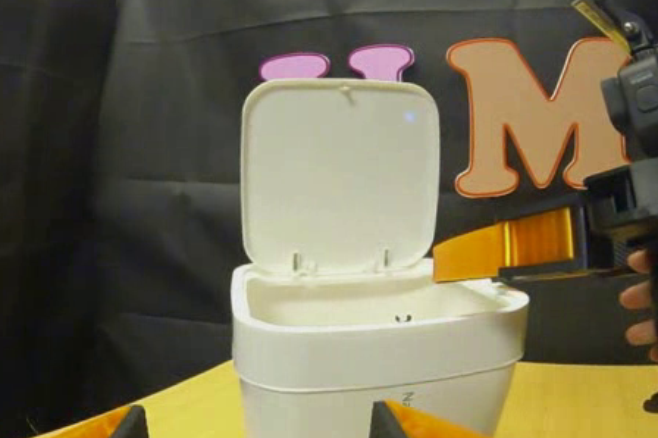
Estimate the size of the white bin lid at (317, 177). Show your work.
Actual span ≈ 19.5 cm
Edges: (241, 177), (438, 177)
Span in pixels = 438 - 241 = 197 px
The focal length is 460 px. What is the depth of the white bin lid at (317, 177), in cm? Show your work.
Depth = focal length · actual span / span in pixels = 460 · 19.5 / 197 = 45.5 cm
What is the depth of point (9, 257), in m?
0.770
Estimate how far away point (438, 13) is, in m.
0.742
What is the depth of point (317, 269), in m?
0.459
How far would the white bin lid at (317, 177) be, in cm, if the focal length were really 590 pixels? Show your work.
Depth = focal length · actual span / span in pixels = 590 · 19.5 / 197 = 58.4 cm
